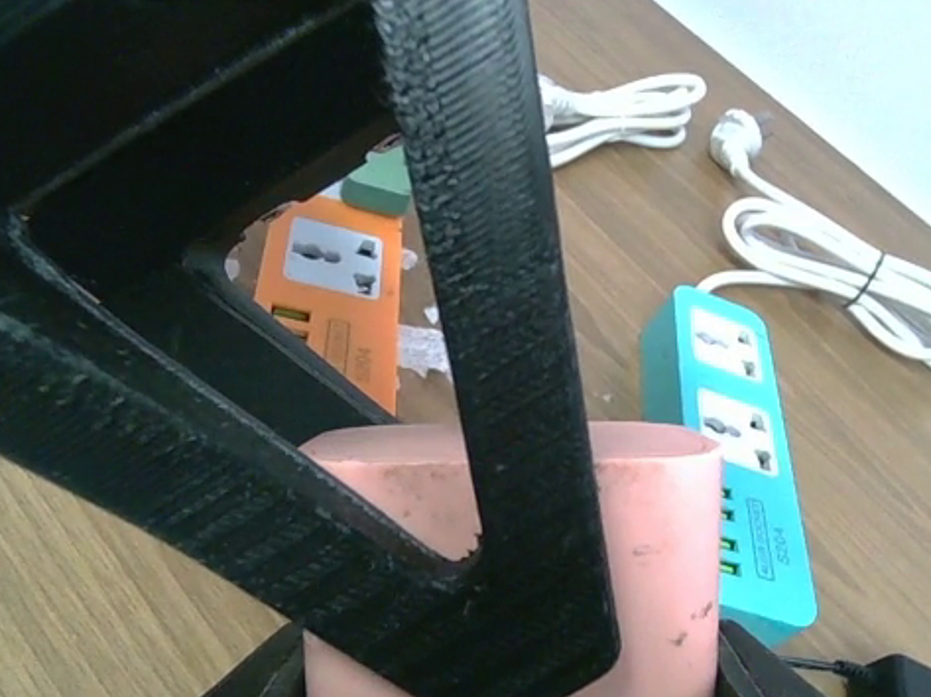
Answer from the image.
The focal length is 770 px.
- For a robot that picked up the orange power strip at pixel 329,282, which way would it carry it to reach the teal power strip at pixel 709,375, left or right in the frame? Format: JSON
- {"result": "right"}
- Will the fingertips stop short of the orange power strip at pixel 329,282 if the gripper is pushed forward 30 cm? Format: JSON
- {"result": false}
